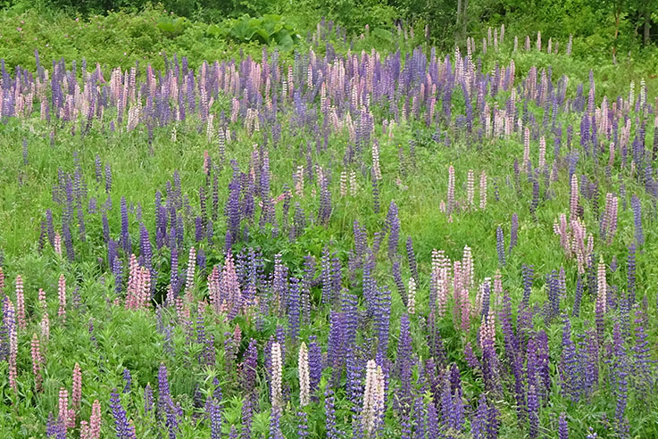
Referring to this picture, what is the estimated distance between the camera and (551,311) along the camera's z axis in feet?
21.2

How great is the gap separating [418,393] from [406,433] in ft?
1.78

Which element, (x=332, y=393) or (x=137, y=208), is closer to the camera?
(x=332, y=393)

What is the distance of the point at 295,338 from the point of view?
5982 mm

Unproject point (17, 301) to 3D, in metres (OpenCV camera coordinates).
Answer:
(-1.93, 0.51, 6.04)

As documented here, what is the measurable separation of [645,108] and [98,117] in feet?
21.9

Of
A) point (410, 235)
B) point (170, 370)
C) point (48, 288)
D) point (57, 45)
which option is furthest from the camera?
point (57, 45)

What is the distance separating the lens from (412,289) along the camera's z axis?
632 centimetres

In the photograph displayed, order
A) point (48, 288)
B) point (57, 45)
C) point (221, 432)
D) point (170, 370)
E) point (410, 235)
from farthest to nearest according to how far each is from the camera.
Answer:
point (57, 45), point (410, 235), point (48, 288), point (170, 370), point (221, 432)

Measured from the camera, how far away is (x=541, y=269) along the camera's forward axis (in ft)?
24.7

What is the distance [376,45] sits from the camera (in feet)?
58.5

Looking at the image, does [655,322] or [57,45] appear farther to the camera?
[57,45]

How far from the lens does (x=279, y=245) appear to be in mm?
7525

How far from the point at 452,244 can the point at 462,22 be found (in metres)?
10.9

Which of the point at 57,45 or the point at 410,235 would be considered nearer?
the point at 410,235

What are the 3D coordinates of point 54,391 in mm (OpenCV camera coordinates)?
(-1500, 938, 5315)

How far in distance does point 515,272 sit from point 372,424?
2821mm

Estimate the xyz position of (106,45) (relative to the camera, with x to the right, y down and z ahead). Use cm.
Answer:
(-402, -316, 1771)

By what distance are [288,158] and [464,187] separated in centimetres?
175

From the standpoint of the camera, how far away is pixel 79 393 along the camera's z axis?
498 cm

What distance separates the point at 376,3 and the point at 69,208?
12799mm

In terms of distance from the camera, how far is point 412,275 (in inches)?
277

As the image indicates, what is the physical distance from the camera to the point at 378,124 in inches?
442
